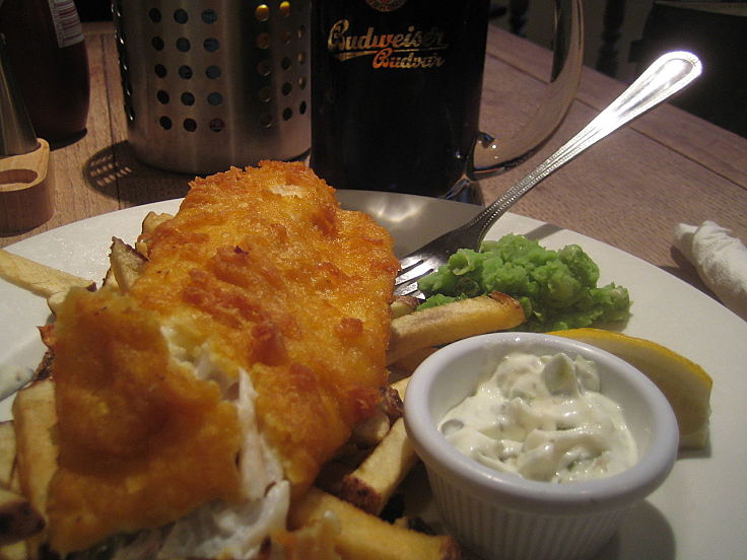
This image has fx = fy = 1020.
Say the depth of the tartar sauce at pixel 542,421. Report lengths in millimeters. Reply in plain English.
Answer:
288 millimetres or so.
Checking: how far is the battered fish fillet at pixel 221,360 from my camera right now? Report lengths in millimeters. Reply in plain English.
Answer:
About 274 millimetres.
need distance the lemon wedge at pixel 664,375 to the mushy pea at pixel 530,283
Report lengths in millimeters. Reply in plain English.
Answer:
64 millimetres
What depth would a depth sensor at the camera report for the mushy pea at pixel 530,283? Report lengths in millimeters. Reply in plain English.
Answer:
I'd estimate 366 millimetres.
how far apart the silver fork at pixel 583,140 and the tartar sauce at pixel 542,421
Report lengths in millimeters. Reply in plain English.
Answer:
Best guess: 177 millimetres.
